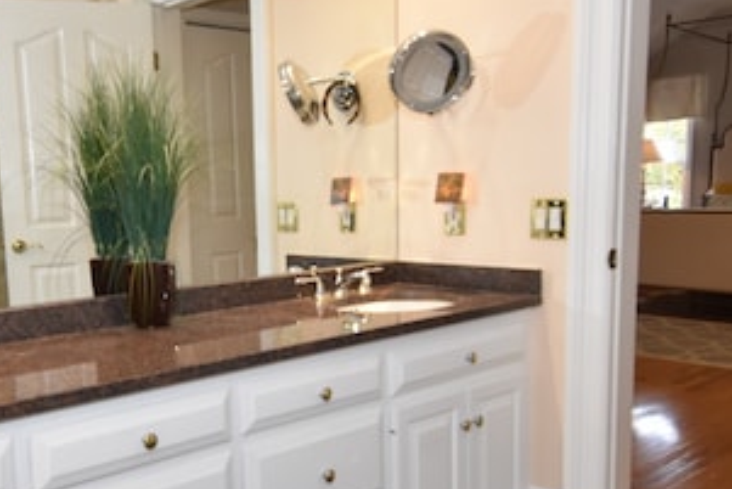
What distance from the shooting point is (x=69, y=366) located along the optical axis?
5.21 feet

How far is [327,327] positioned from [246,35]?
1.03m

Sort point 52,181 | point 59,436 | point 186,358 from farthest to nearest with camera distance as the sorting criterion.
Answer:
point 52,181, point 186,358, point 59,436

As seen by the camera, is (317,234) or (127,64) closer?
(127,64)

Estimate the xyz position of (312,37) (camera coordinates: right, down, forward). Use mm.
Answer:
(-186, -672, 2737)

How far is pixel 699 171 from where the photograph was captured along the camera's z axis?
9.06 metres

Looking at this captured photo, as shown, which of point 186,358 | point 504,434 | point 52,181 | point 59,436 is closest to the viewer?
point 59,436

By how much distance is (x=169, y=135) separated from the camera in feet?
7.09

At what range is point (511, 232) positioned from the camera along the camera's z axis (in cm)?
265

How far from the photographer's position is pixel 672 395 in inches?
172

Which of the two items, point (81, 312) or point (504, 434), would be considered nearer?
point (81, 312)

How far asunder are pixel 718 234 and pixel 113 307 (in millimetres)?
5579

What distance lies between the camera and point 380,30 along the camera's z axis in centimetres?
285

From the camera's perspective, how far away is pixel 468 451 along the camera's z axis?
232 cm

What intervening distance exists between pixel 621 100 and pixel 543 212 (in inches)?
14.7

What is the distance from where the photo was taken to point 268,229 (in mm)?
2625

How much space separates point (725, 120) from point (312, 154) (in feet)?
23.4

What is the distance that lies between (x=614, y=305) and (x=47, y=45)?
1702 millimetres

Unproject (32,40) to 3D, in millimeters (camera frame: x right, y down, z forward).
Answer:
(-819, -504, 1952)

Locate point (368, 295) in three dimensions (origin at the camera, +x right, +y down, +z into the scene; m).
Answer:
(0.00, 0.17, 2.70)

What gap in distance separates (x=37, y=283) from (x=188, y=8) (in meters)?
0.93

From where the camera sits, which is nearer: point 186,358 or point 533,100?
point 186,358

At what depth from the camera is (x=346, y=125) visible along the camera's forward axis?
2.88 m
